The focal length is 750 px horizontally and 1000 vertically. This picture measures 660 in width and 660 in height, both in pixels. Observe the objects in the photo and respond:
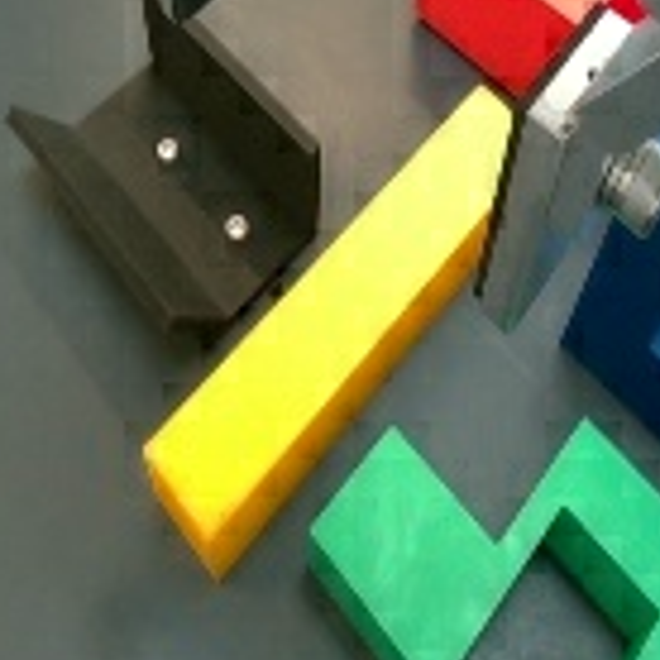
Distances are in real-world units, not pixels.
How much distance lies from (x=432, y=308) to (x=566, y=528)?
3.47 inches

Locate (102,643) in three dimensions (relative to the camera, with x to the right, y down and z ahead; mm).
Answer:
(-85, 88, 281)

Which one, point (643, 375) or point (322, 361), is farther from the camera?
point (643, 375)

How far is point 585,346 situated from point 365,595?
0.132 m

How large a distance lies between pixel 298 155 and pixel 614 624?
7.36 inches

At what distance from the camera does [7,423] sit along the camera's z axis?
31.3 centimetres

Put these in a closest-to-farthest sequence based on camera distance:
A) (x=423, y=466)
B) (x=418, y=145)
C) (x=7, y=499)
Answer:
(x=423, y=466)
(x=7, y=499)
(x=418, y=145)

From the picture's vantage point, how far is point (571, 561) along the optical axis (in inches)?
11.48

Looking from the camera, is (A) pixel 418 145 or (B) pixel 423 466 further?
(A) pixel 418 145

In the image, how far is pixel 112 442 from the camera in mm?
312

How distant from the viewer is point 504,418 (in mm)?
322

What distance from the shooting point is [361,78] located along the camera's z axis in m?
0.395

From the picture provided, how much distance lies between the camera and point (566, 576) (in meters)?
0.296

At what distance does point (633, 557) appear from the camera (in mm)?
269

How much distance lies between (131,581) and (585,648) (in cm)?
17.3

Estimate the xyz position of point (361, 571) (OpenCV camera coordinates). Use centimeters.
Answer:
(1.1, 6.3, 26.5)

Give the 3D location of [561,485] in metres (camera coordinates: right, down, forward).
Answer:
(0.085, 0.042, 0.279)

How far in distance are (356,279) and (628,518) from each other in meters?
0.120

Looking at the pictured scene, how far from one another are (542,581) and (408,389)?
0.078m

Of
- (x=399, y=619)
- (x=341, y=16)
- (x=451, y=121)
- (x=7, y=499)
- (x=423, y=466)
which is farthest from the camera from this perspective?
(x=341, y=16)

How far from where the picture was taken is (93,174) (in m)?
0.343

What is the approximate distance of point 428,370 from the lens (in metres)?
0.329

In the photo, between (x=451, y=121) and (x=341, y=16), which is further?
(x=341, y=16)
